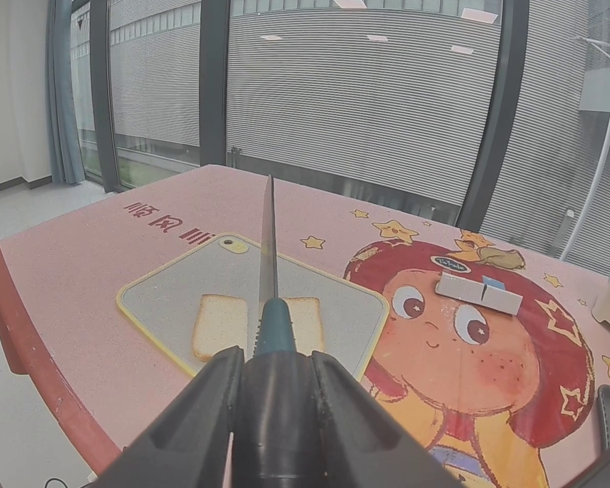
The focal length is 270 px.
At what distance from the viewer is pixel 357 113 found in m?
1.184

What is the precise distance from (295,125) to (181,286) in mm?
1249

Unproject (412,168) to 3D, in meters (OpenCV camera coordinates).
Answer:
(0.510, -0.346, 1.194)

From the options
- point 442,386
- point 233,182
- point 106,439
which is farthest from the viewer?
point 233,182

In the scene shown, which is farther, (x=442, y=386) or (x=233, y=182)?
(x=233, y=182)

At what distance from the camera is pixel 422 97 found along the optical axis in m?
1.036

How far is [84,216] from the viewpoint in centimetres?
37.9

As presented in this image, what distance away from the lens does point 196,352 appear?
21.0 centimetres

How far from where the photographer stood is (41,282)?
9.19 inches

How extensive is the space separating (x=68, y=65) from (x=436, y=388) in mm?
3352

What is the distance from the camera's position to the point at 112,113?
186.9 centimetres

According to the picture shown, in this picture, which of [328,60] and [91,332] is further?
[328,60]

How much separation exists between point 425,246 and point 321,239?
181mm

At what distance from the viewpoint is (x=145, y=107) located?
5.522 ft

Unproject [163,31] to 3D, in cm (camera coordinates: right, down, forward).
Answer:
(-93.6, -144.5, 132.7)

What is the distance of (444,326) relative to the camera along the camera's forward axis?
28.4 centimetres

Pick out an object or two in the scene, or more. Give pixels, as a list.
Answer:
- knife (265, 256)

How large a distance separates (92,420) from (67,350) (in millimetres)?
78
